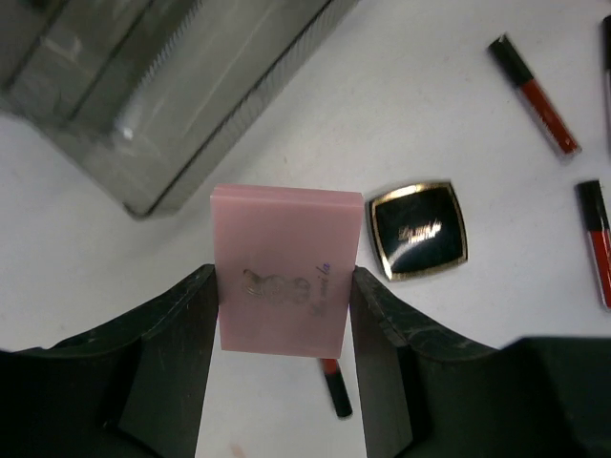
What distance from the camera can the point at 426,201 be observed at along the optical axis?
0.268m

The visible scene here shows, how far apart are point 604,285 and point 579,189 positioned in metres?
0.078

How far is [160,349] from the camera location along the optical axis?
0.281ft

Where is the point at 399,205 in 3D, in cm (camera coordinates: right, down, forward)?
(7.2, -1.9, 26.8)

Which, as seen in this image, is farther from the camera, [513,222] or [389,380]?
[513,222]

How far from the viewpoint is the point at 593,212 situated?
28.0cm

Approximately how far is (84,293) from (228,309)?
0.199 metres

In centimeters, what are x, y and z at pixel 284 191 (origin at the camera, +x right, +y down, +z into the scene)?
(-0.5, -1.5, 13.7)

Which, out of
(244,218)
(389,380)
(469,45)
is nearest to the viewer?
(389,380)

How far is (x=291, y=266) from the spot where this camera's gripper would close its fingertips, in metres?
0.008

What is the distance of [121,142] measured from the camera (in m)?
0.285

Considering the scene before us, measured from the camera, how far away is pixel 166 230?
0.951ft

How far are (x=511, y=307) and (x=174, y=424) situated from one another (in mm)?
281

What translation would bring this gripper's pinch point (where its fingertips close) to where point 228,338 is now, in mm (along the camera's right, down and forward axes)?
(-25, 29, 11)

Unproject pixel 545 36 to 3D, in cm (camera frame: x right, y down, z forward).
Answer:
(18.5, -14.6, 27.6)

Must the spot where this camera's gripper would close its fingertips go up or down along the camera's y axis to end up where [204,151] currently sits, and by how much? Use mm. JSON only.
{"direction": "up", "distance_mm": 57}

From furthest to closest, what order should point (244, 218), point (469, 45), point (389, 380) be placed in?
point (469, 45) > point (244, 218) > point (389, 380)

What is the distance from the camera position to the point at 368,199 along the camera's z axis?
0.940 feet

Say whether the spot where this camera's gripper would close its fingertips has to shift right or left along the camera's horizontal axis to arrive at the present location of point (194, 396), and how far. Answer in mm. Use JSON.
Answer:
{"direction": "left", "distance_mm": 26}

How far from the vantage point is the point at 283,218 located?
134 millimetres

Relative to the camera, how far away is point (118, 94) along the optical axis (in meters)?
0.275

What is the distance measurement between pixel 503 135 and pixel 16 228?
0.383 metres

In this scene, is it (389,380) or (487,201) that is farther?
(487,201)

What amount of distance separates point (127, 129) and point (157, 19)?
0.082 metres

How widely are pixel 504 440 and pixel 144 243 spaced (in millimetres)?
286

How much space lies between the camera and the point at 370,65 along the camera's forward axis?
0.279 metres

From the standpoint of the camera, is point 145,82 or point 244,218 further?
point 145,82
